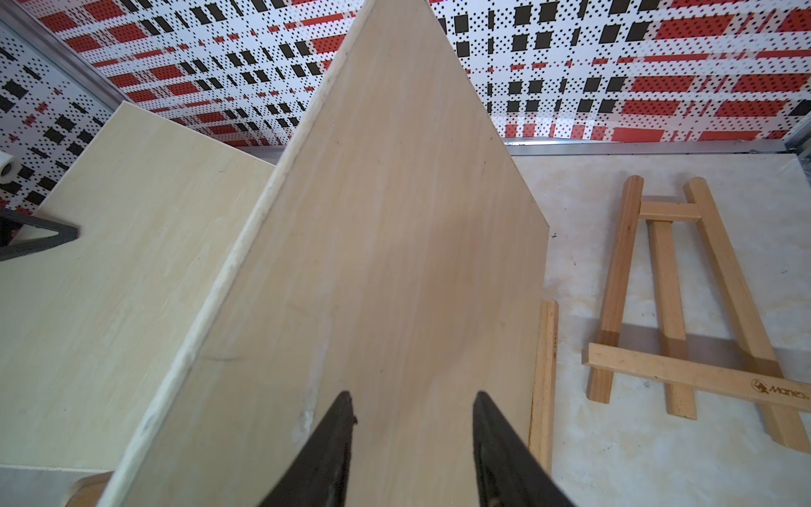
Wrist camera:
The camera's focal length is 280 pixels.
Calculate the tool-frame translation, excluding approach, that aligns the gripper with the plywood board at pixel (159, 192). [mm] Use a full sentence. To line the gripper up with the plywood board at pixel (159, 192), it should move 215 mm left and 20 mm up.
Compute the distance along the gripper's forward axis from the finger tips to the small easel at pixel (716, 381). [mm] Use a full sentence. Ignoring sideways offset, the small easel at pixel (716, 381) is ahead of the fingertips along the gripper's axis by 125 mm.
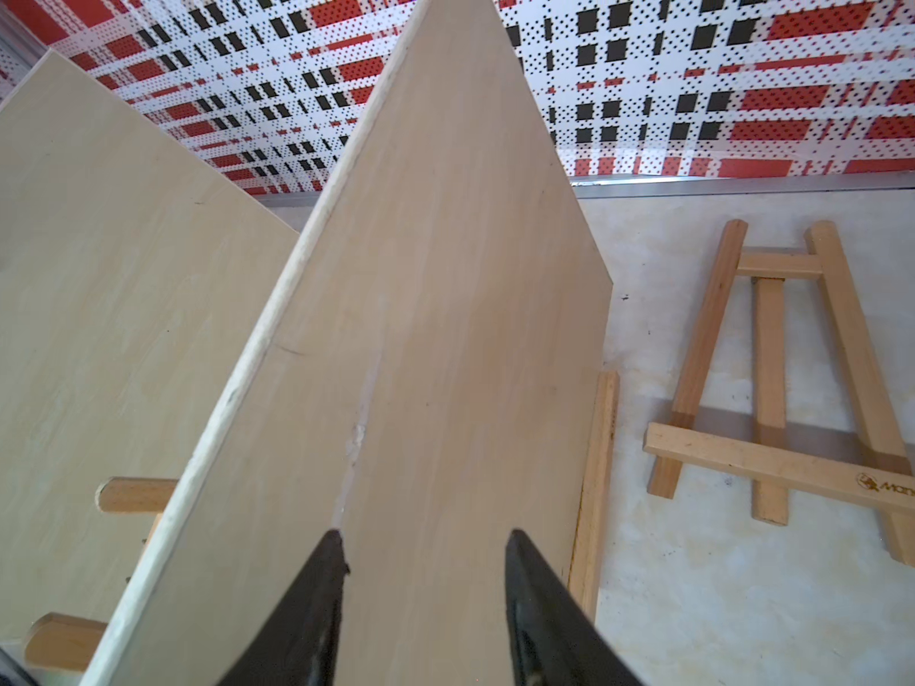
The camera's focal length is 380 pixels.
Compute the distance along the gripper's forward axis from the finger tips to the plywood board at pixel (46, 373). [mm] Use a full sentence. Ignoring sideways offset, the plywood board at pixel (46, 373) is ahead of the fingertips along the gripper's axis by 174 mm.
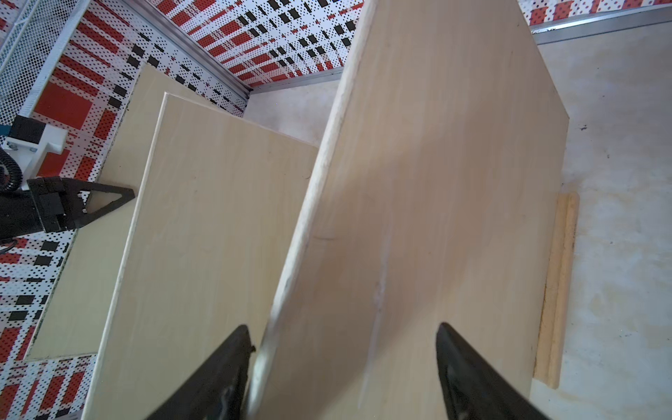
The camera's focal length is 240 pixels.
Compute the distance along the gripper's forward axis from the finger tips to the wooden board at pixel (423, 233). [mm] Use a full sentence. Ignoring sideways offset, the wooden board at pixel (423, 233) is ahead of the fingertips along the gripper's axis by 49 mm.
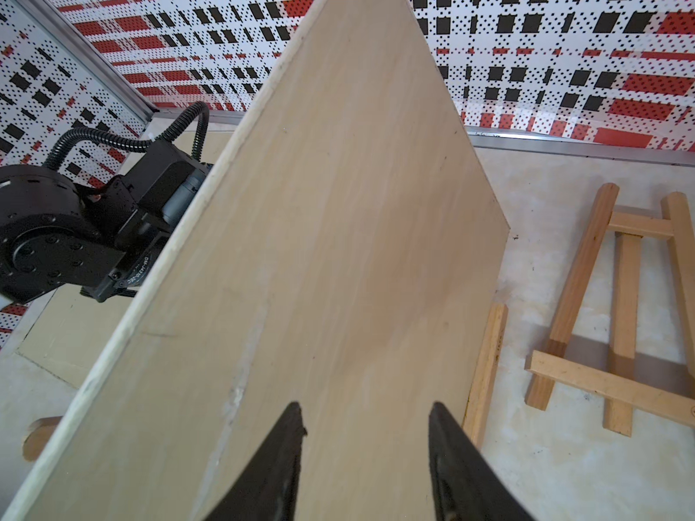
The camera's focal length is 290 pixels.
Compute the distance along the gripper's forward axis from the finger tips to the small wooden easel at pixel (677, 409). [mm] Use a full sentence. Ignoring sideways offset, the small wooden easel at pixel (677, 409) is ahead of the fingertips along the gripper's axis by 119 mm.
